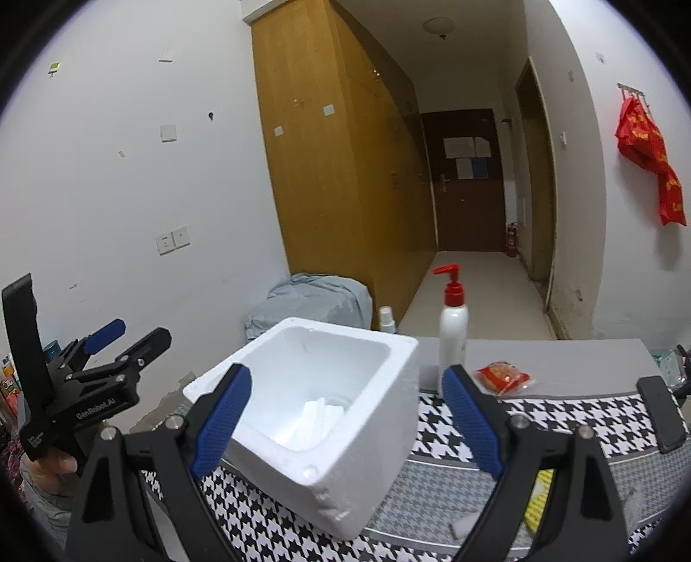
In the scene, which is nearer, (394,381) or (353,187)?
(394,381)

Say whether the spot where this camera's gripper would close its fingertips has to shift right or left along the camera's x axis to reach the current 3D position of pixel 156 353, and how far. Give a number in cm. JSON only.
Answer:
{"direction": "left", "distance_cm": 14.1}

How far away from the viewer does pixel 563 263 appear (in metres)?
1.349

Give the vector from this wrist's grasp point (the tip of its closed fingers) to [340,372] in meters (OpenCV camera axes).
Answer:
(-0.009, 0.056, 0.177)

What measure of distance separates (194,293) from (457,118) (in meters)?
3.639

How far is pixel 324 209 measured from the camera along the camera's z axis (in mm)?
1455

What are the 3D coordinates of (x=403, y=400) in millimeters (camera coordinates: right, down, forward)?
(52, 98, 225)

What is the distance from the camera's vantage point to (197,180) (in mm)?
1062

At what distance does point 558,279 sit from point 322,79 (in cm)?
201.6

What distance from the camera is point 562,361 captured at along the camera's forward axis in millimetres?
344

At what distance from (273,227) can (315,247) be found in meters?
0.298

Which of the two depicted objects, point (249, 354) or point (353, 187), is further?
point (353, 187)

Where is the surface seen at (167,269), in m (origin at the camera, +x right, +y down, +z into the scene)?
(-0.793, -0.109, 0.979)

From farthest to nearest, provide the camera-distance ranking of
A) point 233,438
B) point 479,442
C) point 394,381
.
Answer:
1. point 394,381
2. point 233,438
3. point 479,442

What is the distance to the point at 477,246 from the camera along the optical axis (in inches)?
134.04

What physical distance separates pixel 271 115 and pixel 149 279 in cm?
118.7

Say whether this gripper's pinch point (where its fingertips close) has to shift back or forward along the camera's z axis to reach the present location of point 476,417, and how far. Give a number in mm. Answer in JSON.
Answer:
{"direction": "back", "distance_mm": 51}

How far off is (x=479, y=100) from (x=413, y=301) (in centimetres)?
290.4

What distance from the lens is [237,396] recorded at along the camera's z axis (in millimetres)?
96

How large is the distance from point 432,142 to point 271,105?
2.598 meters

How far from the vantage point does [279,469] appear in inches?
5.30

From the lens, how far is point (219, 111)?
107.6 cm

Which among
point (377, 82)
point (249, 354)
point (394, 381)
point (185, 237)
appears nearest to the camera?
point (394, 381)

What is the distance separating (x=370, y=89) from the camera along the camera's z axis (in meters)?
1.431

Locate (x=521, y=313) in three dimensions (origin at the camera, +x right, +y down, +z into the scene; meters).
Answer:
(1.420, 0.157, 1.800)

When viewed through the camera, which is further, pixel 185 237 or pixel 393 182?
pixel 393 182

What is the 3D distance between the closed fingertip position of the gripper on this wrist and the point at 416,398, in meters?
0.171
